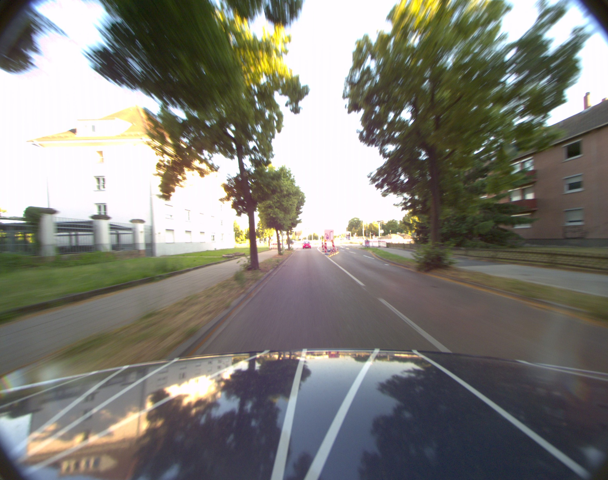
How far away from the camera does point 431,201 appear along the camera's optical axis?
30.4 ft

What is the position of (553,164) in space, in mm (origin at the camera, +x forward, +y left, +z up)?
(19065, -22184, 6921)

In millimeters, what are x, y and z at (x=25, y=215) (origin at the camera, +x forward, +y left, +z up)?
(11843, 15491, 1467)

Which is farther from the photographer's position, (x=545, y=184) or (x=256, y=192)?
(x=545, y=184)

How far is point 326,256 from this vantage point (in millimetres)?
19700

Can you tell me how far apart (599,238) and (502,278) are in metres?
17.5

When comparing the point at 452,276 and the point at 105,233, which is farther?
the point at 105,233

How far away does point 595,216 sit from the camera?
53.9ft

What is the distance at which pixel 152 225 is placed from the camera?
21.1 metres

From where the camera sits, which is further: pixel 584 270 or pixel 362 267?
pixel 362 267

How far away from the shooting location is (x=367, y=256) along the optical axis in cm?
1881

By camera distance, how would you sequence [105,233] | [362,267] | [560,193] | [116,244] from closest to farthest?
[362,267] → [105,233] → [116,244] → [560,193]

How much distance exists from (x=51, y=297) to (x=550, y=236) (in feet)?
107

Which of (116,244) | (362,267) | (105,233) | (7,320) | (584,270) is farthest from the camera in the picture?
(116,244)

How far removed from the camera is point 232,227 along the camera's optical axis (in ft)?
142

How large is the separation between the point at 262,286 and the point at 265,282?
582mm

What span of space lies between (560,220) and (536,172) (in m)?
5.07

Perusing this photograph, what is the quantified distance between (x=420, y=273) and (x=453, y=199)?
3.82 meters

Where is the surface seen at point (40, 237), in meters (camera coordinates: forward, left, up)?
(12.17, 15.10, 0.29)

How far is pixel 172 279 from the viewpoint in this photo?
9.41m

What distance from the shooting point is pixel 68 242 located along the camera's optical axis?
836 inches

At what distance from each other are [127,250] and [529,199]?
43.9 metres

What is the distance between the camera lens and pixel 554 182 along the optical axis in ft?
62.4
